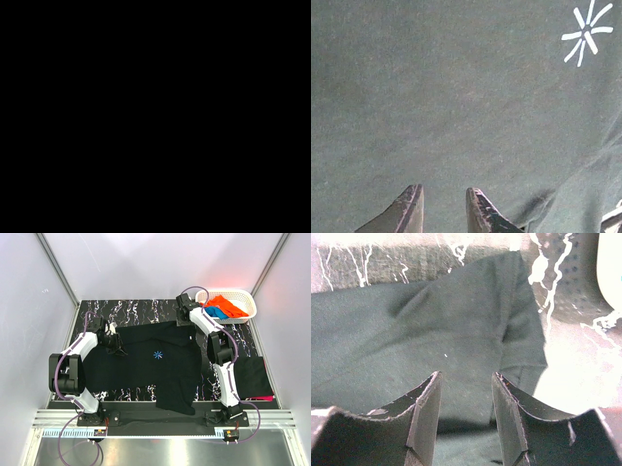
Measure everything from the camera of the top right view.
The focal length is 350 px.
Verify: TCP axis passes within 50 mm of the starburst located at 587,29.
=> nope
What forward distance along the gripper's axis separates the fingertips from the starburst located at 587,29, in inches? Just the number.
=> 6.2
